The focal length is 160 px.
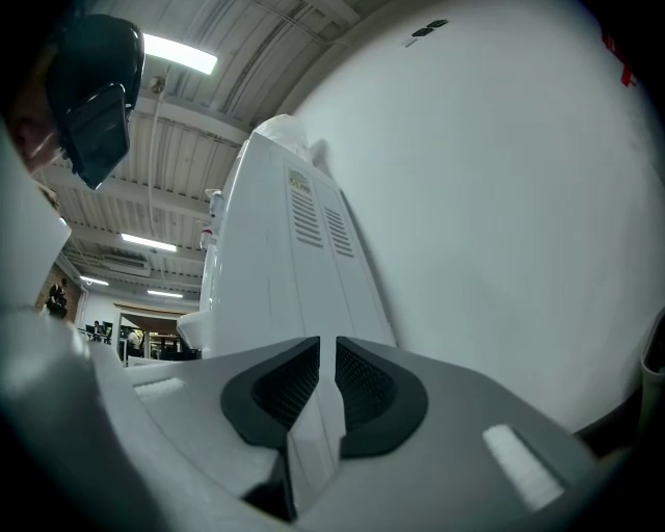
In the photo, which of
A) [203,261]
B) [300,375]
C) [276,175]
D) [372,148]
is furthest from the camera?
[203,261]

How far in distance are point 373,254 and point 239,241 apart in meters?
0.24

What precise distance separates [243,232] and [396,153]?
0.37 meters

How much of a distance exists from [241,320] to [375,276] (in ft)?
0.79

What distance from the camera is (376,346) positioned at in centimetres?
9.0

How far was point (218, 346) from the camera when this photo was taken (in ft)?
0.33

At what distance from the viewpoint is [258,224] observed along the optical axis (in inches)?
6.58

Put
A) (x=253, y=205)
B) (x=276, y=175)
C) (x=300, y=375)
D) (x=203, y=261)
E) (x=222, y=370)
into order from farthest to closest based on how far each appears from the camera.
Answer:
(x=203, y=261), (x=276, y=175), (x=253, y=205), (x=300, y=375), (x=222, y=370)

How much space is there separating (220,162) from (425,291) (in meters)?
2.84

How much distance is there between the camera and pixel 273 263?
159 millimetres

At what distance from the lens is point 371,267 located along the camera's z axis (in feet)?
1.01

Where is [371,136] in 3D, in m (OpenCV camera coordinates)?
(0.122, -0.370, 0.377)

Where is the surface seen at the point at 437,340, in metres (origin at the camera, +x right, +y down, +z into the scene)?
(0.161, 0.113, 0.194)

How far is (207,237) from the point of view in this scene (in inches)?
11.28

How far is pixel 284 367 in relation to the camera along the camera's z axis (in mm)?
71

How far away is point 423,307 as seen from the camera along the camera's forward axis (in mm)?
222

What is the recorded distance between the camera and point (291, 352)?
0.274ft

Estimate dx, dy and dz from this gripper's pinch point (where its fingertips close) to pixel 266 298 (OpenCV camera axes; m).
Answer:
(-0.050, -0.022, 0.029)

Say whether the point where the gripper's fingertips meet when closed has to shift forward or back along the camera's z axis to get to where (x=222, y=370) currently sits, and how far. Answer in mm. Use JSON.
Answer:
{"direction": "back", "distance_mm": 49}

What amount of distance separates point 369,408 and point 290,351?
0.06m

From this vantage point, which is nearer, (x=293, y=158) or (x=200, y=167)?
(x=293, y=158)

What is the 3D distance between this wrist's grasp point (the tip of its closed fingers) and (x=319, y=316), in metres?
0.06

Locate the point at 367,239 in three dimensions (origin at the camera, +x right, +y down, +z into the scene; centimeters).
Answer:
(8.0, -5.2, 32.8)

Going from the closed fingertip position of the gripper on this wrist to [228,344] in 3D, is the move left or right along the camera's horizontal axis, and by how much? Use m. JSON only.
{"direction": "left", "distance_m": 0.073}

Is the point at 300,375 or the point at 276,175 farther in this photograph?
the point at 276,175

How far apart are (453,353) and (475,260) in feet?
0.45

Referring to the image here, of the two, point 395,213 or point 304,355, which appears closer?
point 304,355
